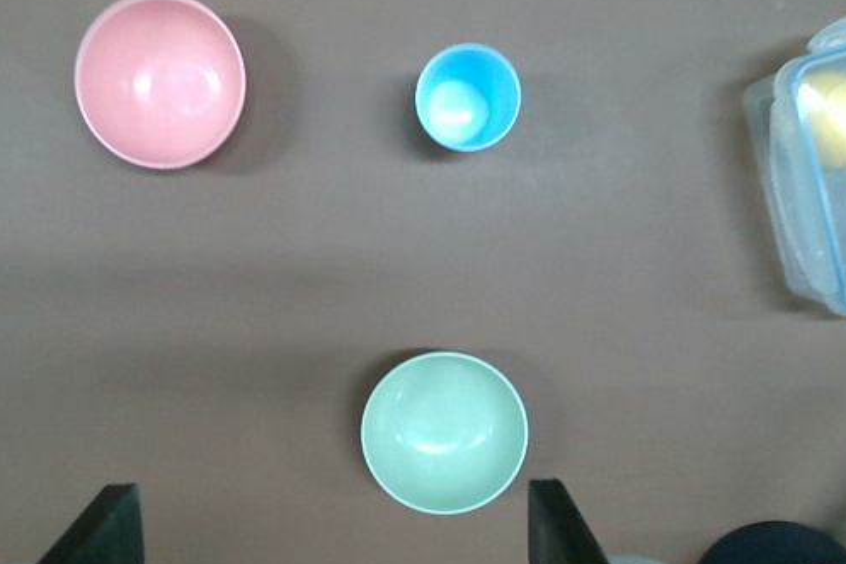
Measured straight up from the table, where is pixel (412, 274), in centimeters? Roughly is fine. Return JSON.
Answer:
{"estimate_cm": 0}
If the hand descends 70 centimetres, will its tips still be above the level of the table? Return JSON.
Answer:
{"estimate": false}
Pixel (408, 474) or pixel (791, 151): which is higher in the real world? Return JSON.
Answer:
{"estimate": "pixel (791, 151)"}
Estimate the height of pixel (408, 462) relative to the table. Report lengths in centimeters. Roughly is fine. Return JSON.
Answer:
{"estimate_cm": 2}
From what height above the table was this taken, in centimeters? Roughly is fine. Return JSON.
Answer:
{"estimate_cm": 57}
